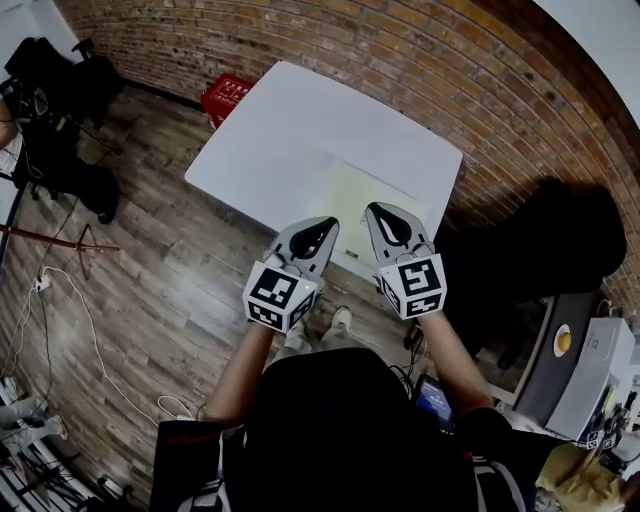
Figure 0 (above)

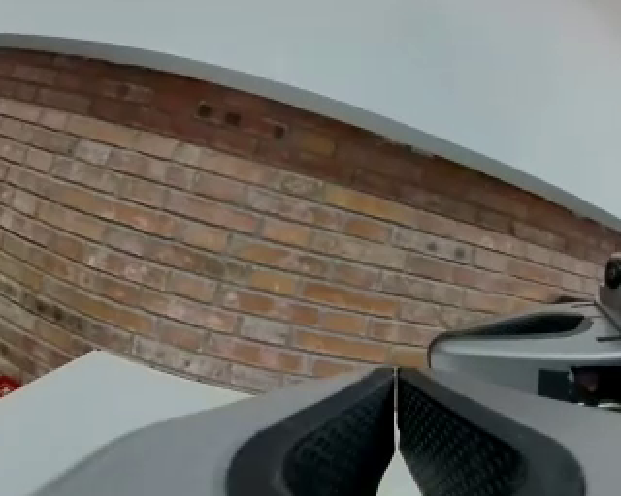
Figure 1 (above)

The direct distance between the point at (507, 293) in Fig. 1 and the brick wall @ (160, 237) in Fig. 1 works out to 0.914 metres.
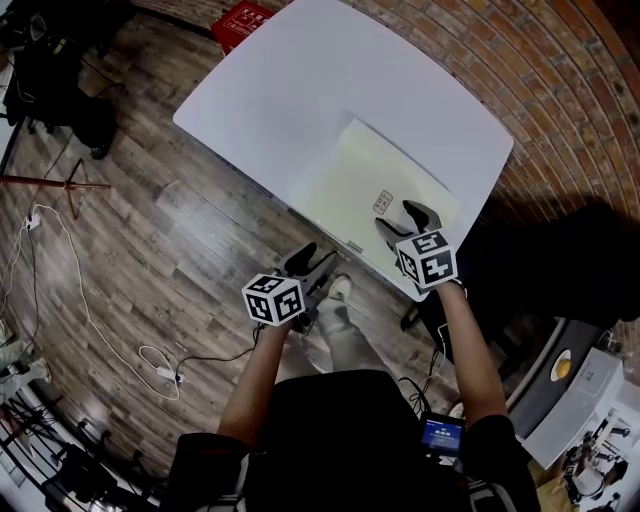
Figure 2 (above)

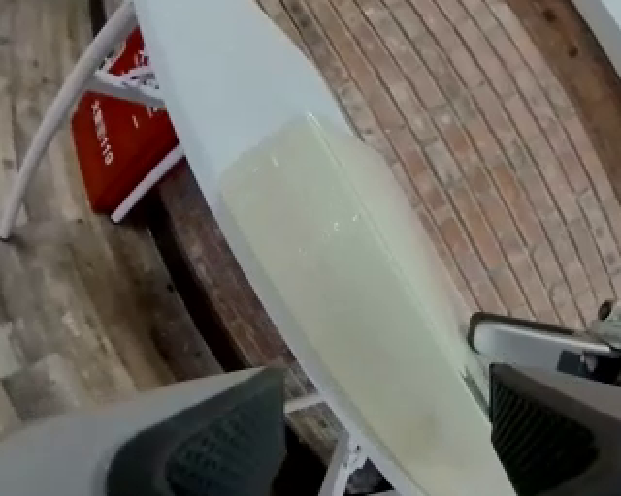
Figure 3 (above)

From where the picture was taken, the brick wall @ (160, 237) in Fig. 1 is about 0.689 metres away.
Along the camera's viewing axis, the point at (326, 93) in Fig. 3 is 0.653 metres out.
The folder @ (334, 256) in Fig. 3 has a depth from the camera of 0.115 metres.
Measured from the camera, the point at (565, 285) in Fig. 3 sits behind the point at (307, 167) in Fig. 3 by 0.448 metres.
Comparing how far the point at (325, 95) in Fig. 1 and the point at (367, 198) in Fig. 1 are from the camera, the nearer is the point at (325, 95) in Fig. 1.
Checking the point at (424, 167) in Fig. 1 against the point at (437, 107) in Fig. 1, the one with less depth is the point at (437, 107) in Fig. 1.
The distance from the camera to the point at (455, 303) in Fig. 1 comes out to 0.695 metres.
